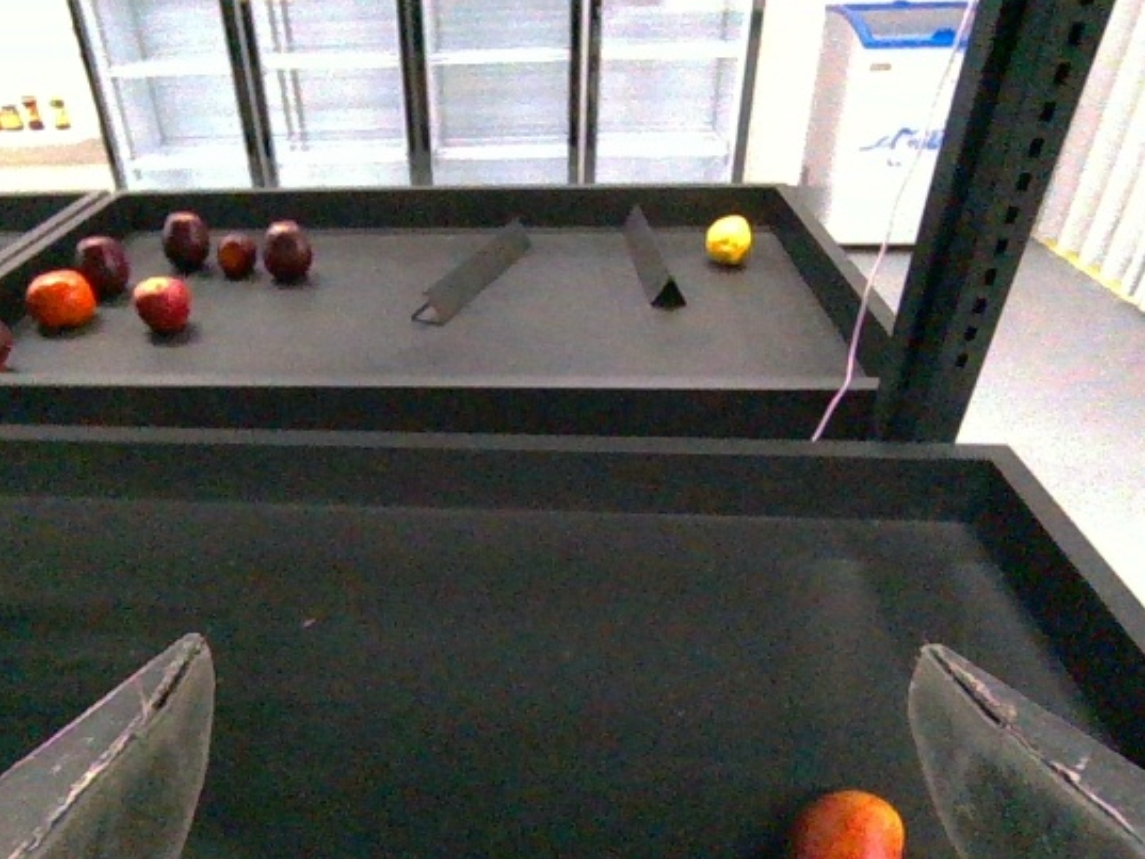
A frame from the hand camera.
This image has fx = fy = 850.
Q: Hey, how wide's the apple at (160, 295)? Answer in a sentence.
A: The apple at (160, 295) measures 7.3 cm across.
Q: what depth is the apple at (160, 295) at
Answer in a sentence.
A: Judging by eye, the apple at (160, 295) is 114.4 cm from the camera.
